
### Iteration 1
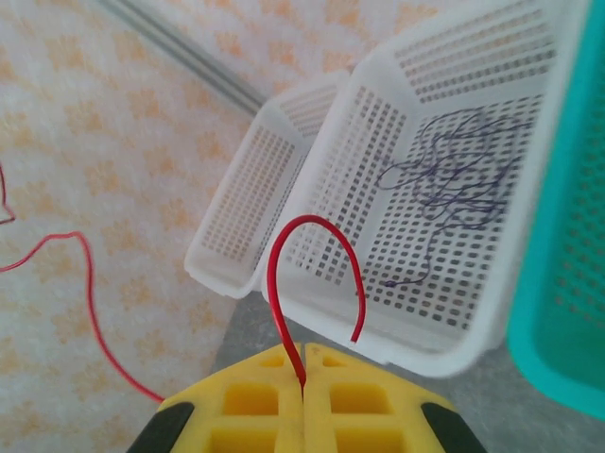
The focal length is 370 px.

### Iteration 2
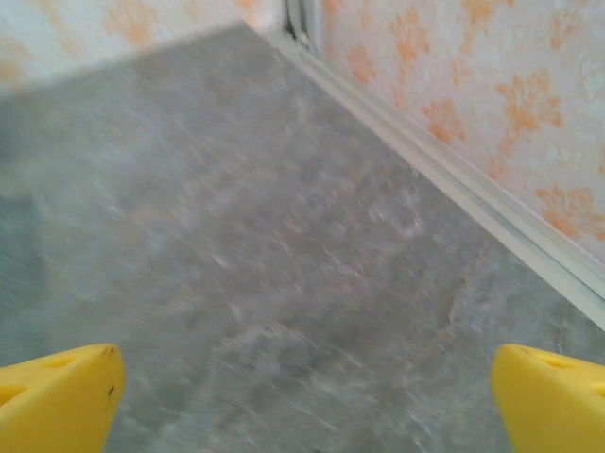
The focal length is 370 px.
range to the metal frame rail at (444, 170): 29.8 centimetres
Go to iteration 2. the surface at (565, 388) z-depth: 6.9 centimetres
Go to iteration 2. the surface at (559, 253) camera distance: 25.4 centimetres
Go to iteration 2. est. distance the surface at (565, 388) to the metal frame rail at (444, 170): 24.9 centimetres
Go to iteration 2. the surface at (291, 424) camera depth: 18.7 centimetres
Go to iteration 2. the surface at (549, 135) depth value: 28.1 centimetres
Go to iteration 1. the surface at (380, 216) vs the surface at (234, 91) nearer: the surface at (380, 216)
